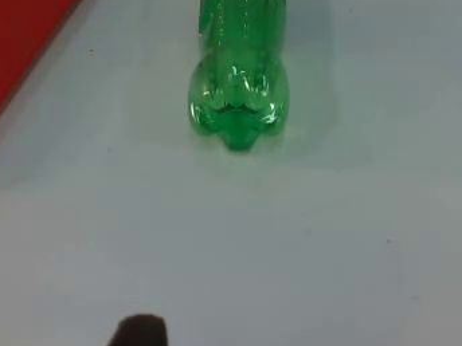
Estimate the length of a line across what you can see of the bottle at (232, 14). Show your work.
Physical span: about 5.6 cm
Endpoints: (199, 14), (284, 14)
Span in the image = 284 - 199 = 85 px
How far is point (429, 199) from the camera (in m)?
0.475
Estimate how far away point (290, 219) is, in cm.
47.0
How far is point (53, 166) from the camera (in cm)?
50.3
